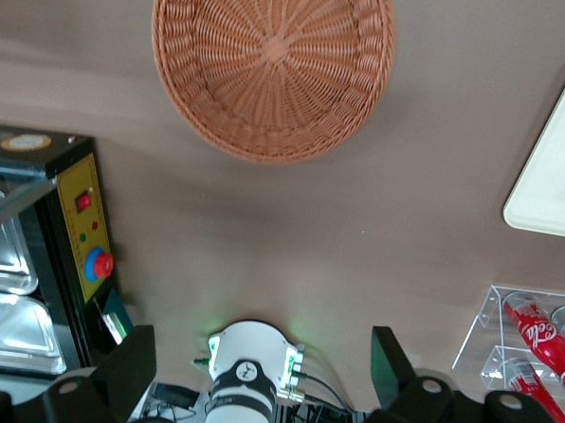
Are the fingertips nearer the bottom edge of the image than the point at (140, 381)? No.
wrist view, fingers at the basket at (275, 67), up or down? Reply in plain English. Move the hand up.
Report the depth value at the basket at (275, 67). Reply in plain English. About 19.4 inches from the camera.
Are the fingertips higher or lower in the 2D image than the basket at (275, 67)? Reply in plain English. The fingertips are lower in the 2D image.
